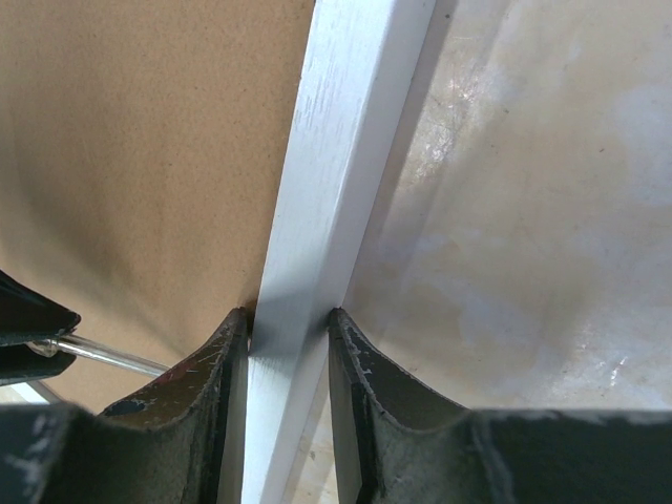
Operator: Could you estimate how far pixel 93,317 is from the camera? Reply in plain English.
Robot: Maybe 9.1 inches.
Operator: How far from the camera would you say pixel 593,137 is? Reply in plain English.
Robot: Maybe 4.1 inches.
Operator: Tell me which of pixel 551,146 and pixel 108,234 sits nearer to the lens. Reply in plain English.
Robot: Pixel 551,146.
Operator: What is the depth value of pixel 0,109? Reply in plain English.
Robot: The depth is 8.2 inches.
